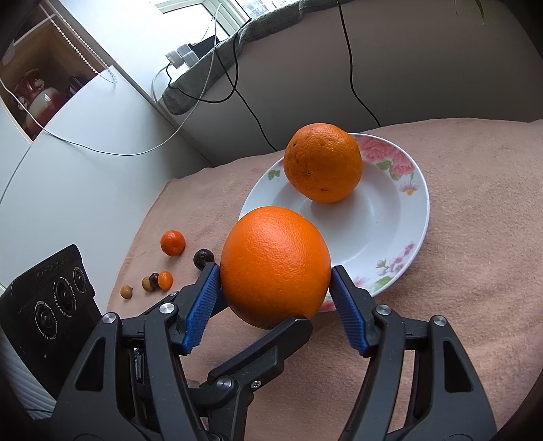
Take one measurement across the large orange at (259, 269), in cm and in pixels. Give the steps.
Real size ≈ 5.9 cm
Opposite edges: (220, 280), (328, 251)
Apparent size = √((328 − 220)² + (280 − 251)²) = 112 px
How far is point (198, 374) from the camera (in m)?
0.162
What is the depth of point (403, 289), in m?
0.123
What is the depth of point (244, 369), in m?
0.069
